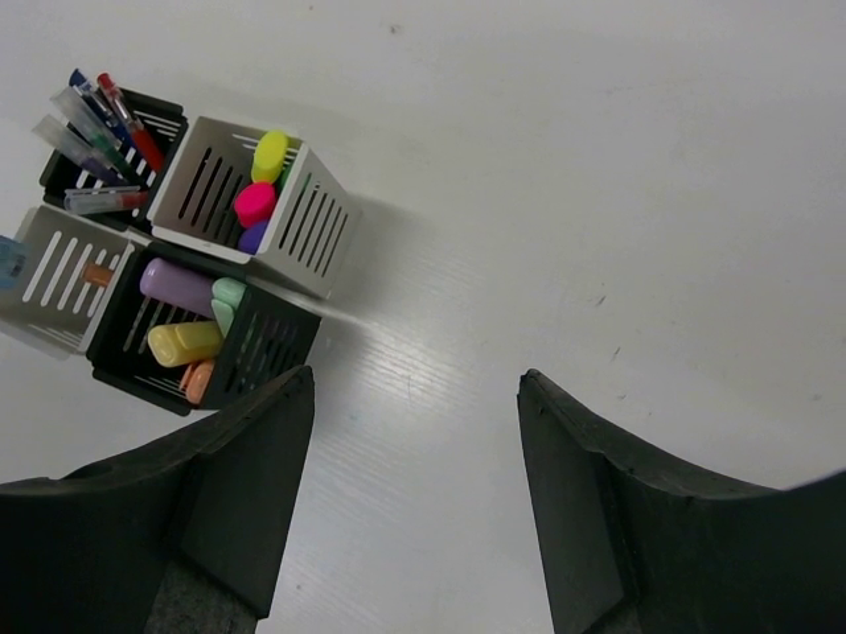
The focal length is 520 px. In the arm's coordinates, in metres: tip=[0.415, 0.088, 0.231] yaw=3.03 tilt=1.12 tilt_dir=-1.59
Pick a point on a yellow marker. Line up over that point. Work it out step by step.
Yellow marker: pixel (177, 344)
Spot straight below the gripper: (484, 414)
Offset right in the image ≈ -0.153 m
Offset up in the image ≈ 0.031 m
Image right, in the arm's axes = (cos(yaw), sin(yaw)) = (cos(3.03), sin(3.03)) = (-0.994, 0.111)
Image up, in the arm's axes = (-sin(yaw), cos(yaw)) = (-0.111, -0.994)
Move = offset right × image right + offset up × image up = -0.153 × (-0.994, 0.111) + 0.031 × (-0.111, -0.994) = (0.149, -0.048) m
New position = tip + move = (0.415, 0.088) + (0.149, -0.048) = (0.564, 0.040) m
Length of the move = √(0.149² + (-0.048)²) = 0.157 m
Lined up before the move (within 0.02 m)? 0.157 ≥ 0.02, so no
